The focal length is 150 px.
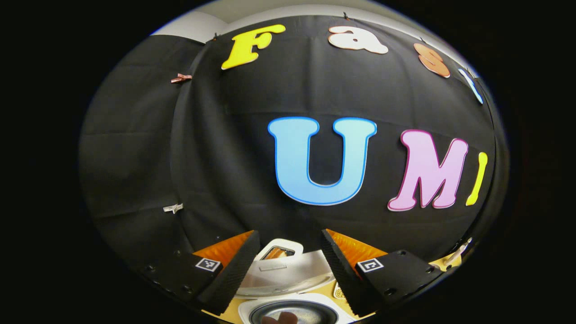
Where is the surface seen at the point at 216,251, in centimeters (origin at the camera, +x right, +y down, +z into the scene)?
(-6.1, 8.2, 8.9)

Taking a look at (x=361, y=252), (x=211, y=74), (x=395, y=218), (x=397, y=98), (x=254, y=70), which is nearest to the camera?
(x=361, y=252)

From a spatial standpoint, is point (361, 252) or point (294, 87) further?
point (294, 87)

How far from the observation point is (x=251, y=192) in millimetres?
474

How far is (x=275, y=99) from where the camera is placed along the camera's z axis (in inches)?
16.07

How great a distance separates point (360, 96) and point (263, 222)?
56.7 centimetres

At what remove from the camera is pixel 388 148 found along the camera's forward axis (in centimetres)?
33.6

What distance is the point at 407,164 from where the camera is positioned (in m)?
0.321

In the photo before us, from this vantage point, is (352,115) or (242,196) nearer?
(352,115)

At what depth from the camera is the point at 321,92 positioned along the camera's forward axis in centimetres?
36.7

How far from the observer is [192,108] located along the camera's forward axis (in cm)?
50.7

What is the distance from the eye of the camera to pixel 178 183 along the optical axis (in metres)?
0.531

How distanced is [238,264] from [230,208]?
0.487 metres

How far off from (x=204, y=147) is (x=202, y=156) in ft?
0.145

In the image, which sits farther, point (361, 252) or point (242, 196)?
point (242, 196)

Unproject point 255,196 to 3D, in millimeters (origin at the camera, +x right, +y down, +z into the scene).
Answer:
(-112, 124, 472)

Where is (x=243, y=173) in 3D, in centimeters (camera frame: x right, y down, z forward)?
(-15.3, 3.2, 47.1)

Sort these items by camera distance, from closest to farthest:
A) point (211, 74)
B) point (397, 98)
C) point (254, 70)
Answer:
point (397, 98) < point (254, 70) < point (211, 74)

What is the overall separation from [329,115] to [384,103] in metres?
0.184

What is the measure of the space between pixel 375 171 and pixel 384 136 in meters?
0.117

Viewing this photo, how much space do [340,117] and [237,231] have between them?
0.614 meters

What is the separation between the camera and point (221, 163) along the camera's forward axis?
1.609 ft

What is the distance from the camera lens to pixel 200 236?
1.839 feet
